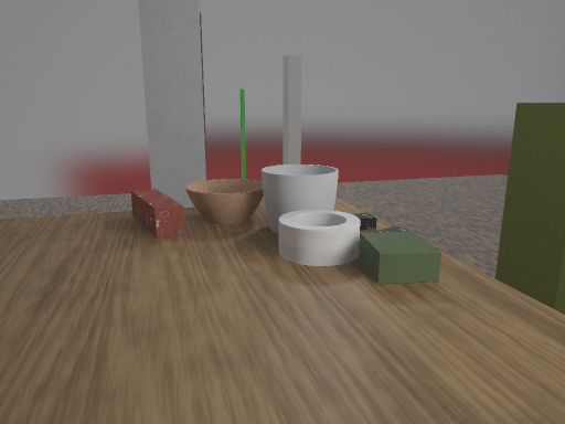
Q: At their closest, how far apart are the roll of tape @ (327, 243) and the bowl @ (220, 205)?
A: 11.0 cm
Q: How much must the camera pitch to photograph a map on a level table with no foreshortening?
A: 76 degrees
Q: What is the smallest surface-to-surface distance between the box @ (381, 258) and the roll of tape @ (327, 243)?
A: 0.5 cm
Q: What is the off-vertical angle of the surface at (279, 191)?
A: 5 degrees
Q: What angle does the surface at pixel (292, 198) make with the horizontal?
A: 84 degrees
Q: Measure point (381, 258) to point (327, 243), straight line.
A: 8.2 cm
